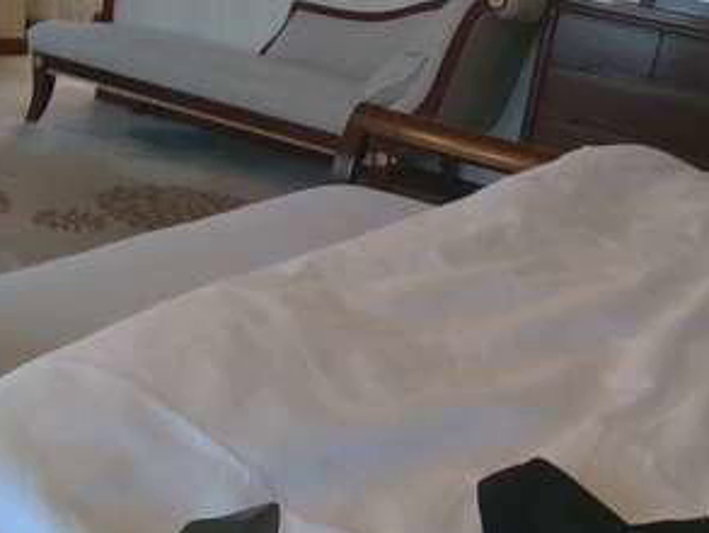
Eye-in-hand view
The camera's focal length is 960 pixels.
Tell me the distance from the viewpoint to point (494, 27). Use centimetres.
Around 311.6 cm.
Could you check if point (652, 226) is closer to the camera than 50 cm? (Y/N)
N.
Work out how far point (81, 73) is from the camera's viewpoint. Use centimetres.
Around 368.4 cm.
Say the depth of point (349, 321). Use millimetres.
Around 607 mm.
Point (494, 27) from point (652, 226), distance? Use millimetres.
Around 2083 mm.
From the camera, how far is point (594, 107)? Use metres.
Around 3.176 m.
